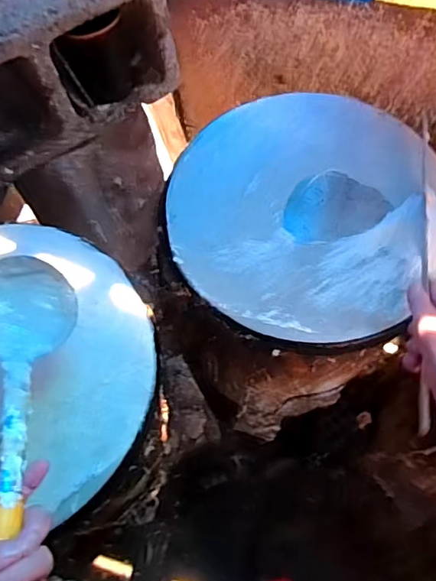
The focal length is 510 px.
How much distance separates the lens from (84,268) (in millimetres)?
622

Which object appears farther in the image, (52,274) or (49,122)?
(49,122)

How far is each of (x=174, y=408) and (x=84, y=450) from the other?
0.448m

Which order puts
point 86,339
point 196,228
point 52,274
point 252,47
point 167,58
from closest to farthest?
point 52,274, point 86,339, point 196,228, point 167,58, point 252,47

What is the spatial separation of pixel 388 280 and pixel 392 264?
0.075ft

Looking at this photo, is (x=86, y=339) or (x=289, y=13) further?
(x=289, y=13)

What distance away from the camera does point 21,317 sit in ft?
1.664

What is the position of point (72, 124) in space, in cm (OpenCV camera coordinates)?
(-21.1, -24.1, 74.8)

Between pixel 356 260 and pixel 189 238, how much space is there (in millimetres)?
213

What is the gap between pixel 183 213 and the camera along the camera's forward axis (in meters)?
0.665

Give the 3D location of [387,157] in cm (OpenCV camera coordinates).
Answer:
(23.1, -18.1, 68.7)

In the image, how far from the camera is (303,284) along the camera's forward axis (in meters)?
0.615

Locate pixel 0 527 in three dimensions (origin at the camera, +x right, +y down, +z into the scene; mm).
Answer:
(-155, 169, 360)

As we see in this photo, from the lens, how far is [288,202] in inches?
25.78

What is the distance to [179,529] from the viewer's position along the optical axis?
132.8 cm

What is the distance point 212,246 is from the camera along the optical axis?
641mm

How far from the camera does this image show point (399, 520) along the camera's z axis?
47.99 inches

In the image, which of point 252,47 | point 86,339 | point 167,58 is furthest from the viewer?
point 252,47

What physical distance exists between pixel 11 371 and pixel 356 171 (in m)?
0.486

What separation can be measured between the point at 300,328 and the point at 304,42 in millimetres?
543

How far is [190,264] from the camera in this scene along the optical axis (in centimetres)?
63.3

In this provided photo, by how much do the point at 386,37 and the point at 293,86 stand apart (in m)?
0.198
